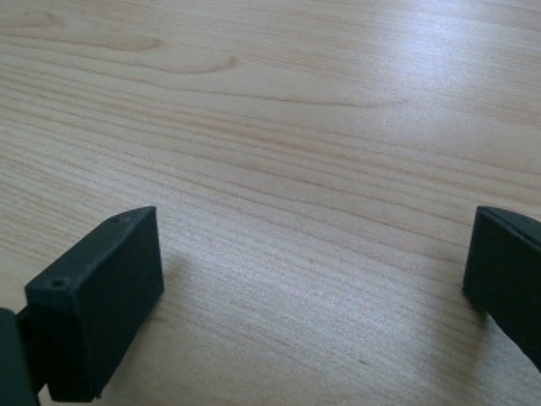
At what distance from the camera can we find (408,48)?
0.145 meters

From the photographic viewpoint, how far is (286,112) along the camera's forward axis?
13.2cm

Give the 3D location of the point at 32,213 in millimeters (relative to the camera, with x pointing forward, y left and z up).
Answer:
(117, 74, -3)

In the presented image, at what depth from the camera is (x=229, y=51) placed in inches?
5.79

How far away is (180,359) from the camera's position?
0.313 ft

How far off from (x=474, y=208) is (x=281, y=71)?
3.31 inches

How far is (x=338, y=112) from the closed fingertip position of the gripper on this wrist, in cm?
4.5

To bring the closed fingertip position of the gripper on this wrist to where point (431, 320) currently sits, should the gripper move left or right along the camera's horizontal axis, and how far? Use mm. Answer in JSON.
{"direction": "right", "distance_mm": 31}

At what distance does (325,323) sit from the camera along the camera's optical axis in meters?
0.098

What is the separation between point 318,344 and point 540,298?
5.1cm

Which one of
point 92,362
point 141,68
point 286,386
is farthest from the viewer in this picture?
point 141,68

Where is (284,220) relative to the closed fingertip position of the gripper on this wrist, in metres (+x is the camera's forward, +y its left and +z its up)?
(0.000, 0.008, 0.001)

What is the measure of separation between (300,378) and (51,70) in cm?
14.4

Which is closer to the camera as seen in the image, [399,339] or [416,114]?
[399,339]

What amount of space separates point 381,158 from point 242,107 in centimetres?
5.2

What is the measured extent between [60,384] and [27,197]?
78 mm

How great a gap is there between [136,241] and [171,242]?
0.109 feet

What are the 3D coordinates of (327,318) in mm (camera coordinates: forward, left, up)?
(99, -15, -31)

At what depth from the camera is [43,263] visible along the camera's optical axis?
0.357 ft

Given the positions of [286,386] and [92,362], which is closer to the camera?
[92,362]

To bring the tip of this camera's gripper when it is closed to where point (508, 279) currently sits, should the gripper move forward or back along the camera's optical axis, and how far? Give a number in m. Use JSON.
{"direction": "back", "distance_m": 0.038}

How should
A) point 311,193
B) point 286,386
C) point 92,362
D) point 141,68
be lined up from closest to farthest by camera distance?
point 92,362 < point 286,386 < point 311,193 < point 141,68

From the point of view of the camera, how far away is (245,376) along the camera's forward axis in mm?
93

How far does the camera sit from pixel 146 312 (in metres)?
0.087

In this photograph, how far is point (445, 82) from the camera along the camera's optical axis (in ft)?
0.446

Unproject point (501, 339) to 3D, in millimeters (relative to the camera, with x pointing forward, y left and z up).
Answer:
(94, -61, -36)

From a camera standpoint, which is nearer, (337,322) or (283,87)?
(337,322)
